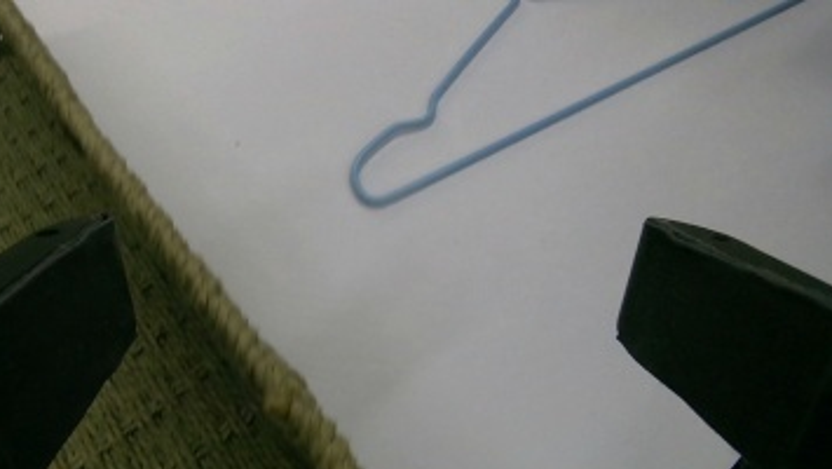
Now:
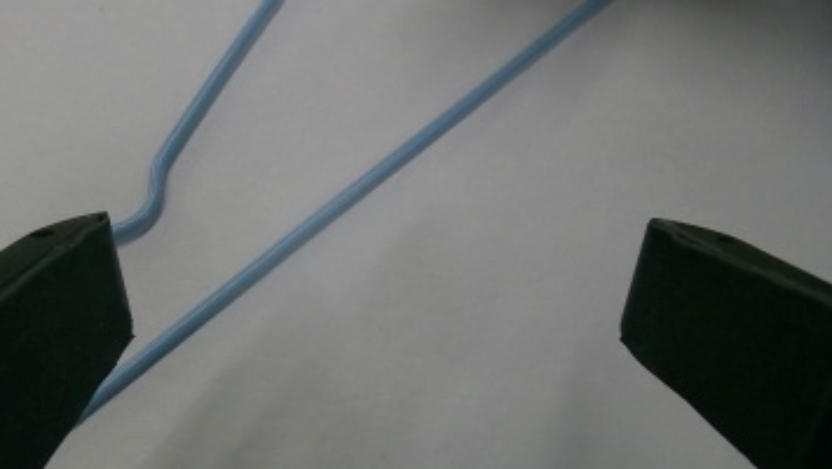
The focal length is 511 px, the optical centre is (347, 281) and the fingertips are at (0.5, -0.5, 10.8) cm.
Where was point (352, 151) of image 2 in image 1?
[538, 105]
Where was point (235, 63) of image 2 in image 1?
[476, 53]
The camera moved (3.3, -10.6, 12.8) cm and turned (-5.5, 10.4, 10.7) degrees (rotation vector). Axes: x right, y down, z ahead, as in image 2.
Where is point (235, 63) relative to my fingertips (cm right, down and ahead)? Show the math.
In image 1: (476, 53)
Lens distortion: small
Corrected for the turn = (476, 53) rotated by (5.5, -10.4, -10.7) degrees = (335, -15)
Shift in x = 335 − 235 = 100 px
Pixels from centre = 335 − 347 = -12 px
Depth = (focal length × move right − pixels from centre × move ahead) ÷ shift = (511 × 3.3 − (-12) × 12.8) ÷ 100 = (1686.3 − (-153.6)) ÷ 100 = 1839.9 ÷ 100 = 18.4 cm
Right of the camera = (x − centre x) × depth ÷ focal length = (235 − 347) × 18.4 ÷ 511 = -4.0 cm
Down from the camera = (y − centre y) × depth ÷ focal length = (63 − 281) × 18.4 ÷ 511 = -7.8 cm
Offset = (right, down, depth) − fingertips = (-4.0, -7.8, 18.4) − (0.5, -0.5, 10.8) = (-4.5, -7.3, 7.6) cm
Between the fingers? no
